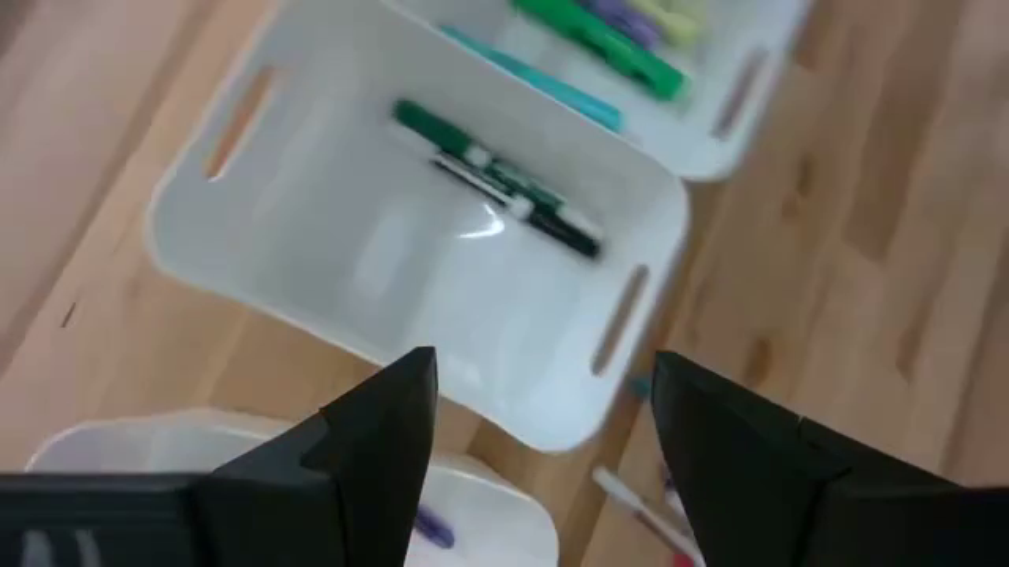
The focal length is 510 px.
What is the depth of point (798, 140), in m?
0.34
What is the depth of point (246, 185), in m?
0.23
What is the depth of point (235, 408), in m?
0.26
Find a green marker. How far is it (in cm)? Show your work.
Location: (497, 178)
Edges: (394, 110), (599, 249)
Size in the image = sqrt((599 - 394)**2 + (249 - 110)**2) = 248 px
Real size ~ 13.6 cm
Depth = focal length * real size / size in the image = 510 * 13.6 / 248 = 28.0 cm
